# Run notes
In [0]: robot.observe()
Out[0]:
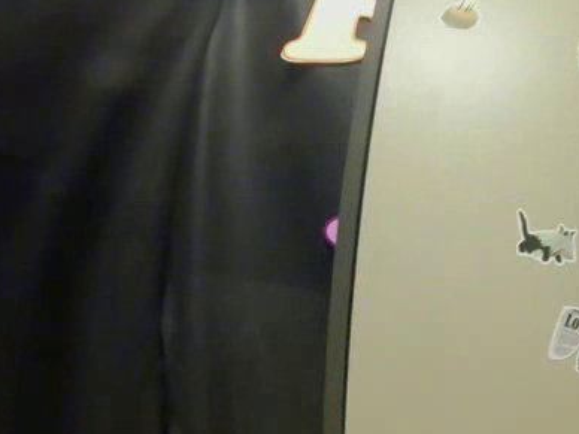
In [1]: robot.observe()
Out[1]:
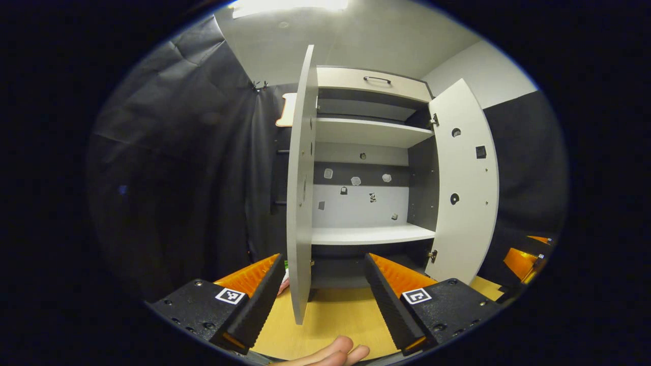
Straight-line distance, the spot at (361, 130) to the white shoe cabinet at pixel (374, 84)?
22.6 centimetres.
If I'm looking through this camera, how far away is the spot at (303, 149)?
29.1 centimetres.
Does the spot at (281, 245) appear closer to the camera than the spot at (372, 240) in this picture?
No.
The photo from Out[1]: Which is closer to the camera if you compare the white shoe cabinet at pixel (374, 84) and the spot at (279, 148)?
The white shoe cabinet at pixel (374, 84).
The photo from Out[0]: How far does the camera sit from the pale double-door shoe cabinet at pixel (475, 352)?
32.8 centimetres.
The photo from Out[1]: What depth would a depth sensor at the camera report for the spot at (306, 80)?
25.0 centimetres.
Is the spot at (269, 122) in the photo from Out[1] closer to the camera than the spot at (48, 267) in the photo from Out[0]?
No.
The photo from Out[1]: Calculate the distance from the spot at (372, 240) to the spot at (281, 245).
62.5 centimetres.
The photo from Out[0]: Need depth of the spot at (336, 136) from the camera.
84.0 centimetres.
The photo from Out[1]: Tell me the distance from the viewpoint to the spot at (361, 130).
55.9 centimetres.
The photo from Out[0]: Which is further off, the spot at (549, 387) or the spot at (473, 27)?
The spot at (473, 27).
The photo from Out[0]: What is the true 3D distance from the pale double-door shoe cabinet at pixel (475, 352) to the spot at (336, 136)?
58.6 centimetres.
